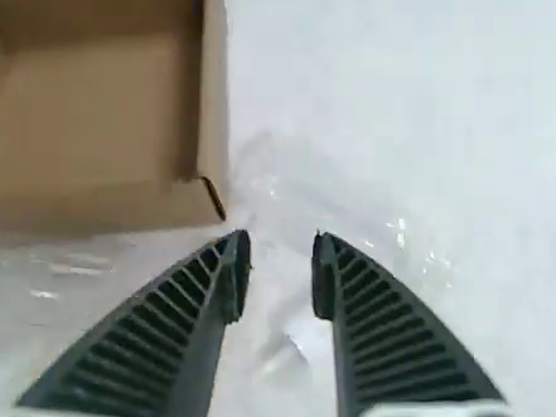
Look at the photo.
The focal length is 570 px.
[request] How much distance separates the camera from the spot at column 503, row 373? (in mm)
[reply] 247 millimeters
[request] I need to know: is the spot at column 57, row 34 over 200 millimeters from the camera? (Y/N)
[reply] Y
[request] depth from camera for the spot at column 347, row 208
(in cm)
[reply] 28.9 centimeters
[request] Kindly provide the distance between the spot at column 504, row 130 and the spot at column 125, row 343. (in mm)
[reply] 261 millimeters
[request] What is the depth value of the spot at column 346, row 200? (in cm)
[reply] 29.1 centimeters
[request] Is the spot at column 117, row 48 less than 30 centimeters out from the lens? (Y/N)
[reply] N
